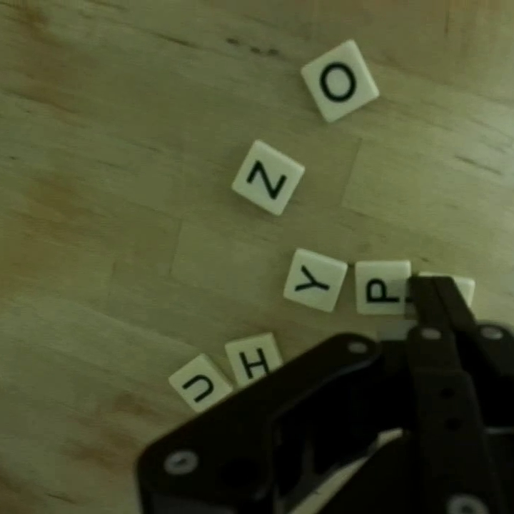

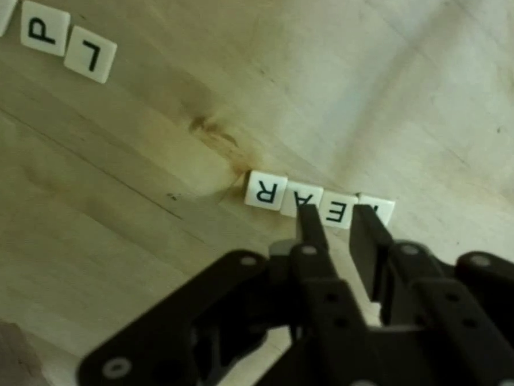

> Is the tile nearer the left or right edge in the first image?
Right.
